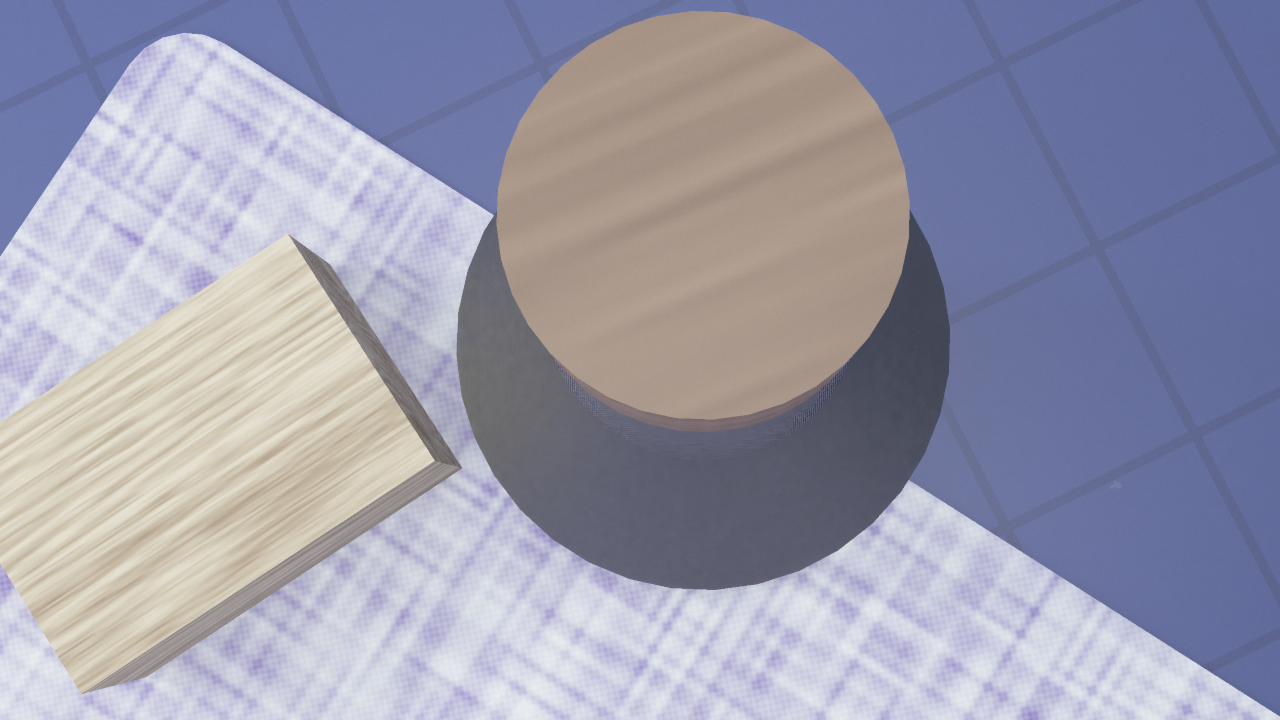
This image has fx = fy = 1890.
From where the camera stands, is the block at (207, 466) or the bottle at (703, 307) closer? bottle
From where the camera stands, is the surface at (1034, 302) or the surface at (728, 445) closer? surface at (728, 445)
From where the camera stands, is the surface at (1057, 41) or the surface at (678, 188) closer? surface at (678, 188)
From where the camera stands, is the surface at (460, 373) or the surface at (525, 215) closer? surface at (525, 215)
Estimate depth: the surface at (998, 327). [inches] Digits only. 14.5
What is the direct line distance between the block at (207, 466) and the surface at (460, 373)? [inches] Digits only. 4.6
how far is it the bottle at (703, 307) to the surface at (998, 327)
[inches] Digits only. 9.5
